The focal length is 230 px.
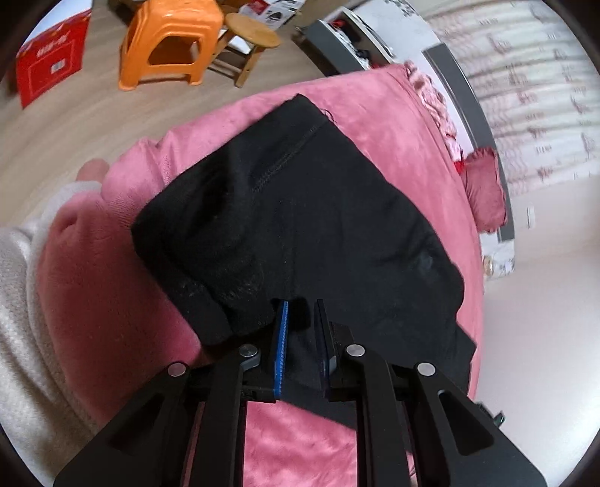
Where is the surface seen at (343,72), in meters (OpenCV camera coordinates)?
(0.276, -1.137, 1.156)

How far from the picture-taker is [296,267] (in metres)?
0.138

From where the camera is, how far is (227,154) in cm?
12.4

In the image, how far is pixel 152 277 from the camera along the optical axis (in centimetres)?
9.2

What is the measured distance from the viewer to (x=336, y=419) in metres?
0.151

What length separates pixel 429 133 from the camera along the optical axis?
696mm

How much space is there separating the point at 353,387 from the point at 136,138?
711 mm

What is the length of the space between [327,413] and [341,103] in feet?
1.214

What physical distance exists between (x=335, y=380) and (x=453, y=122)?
1875mm

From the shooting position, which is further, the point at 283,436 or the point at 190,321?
the point at 283,436

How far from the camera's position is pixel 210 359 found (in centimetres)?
9.9

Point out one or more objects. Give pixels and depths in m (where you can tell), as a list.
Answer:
- orange plastic stool [169, 41]
- wooden stool [251, 41]
- red box [49, 71]
- pink blanket-covered bed [394, 116]: 0.424 m
- red cushion [484, 187]: 1.317 m

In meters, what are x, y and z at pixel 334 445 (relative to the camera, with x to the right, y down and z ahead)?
(0.030, 0.177, 0.149)

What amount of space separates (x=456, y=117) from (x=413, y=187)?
1.520m

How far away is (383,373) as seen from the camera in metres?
0.062

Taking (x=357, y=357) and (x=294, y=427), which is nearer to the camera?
(x=357, y=357)

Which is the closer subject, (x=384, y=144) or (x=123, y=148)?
(x=384, y=144)

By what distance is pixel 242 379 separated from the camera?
6.3 cm
